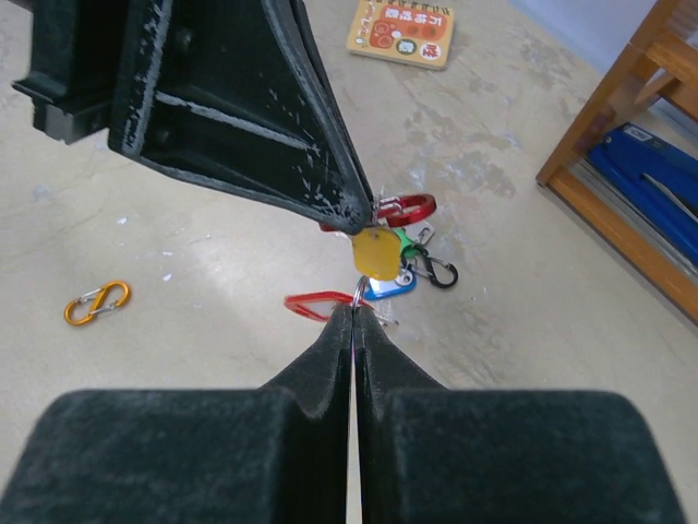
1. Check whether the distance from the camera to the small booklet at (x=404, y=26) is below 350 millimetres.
no
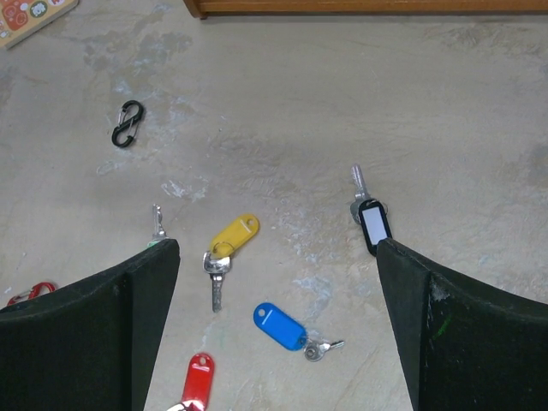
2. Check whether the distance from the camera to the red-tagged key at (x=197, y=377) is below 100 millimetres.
no
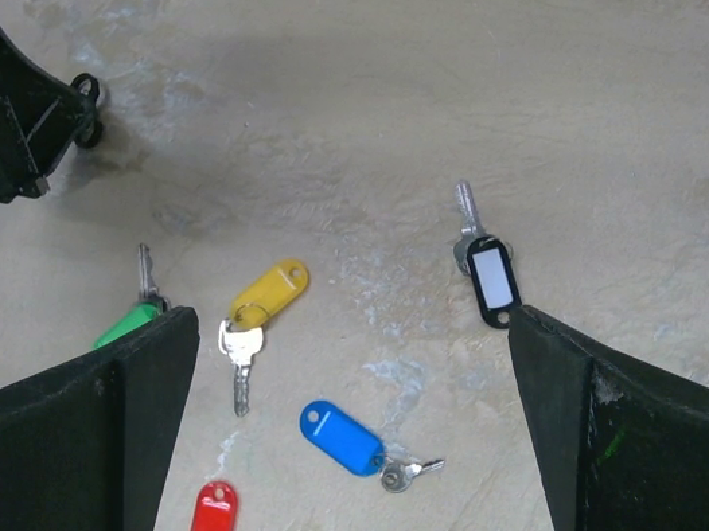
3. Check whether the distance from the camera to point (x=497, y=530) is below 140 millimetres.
no
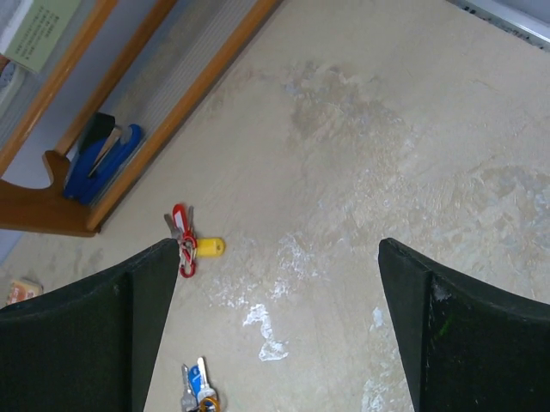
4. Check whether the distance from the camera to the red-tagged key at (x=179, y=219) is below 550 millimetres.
yes
